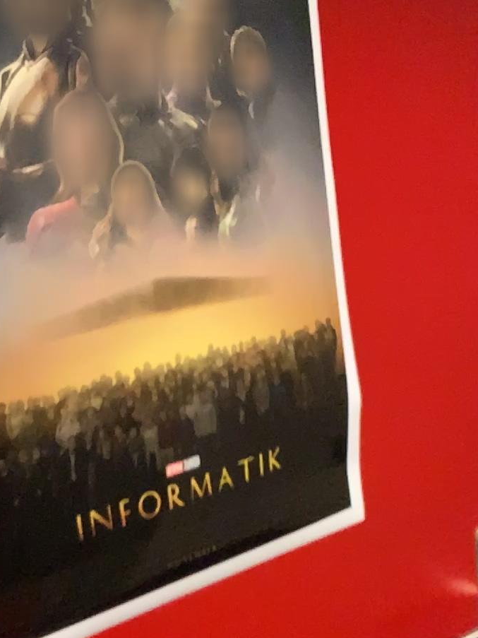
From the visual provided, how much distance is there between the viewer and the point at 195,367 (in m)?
0.91

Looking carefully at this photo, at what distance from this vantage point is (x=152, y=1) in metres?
0.86

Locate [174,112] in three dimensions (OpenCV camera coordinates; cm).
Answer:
(-5, -16, 88)

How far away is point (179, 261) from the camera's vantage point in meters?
0.90

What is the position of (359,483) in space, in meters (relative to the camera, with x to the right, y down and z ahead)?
(0.11, 0.15, 1.06)

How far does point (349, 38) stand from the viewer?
104 centimetres

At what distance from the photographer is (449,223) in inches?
45.0

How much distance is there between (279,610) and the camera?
999mm

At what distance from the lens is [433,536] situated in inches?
44.5

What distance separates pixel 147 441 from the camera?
0.88 m

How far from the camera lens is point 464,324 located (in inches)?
46.0

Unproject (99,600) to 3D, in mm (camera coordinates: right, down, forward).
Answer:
(-106, 214, 848)
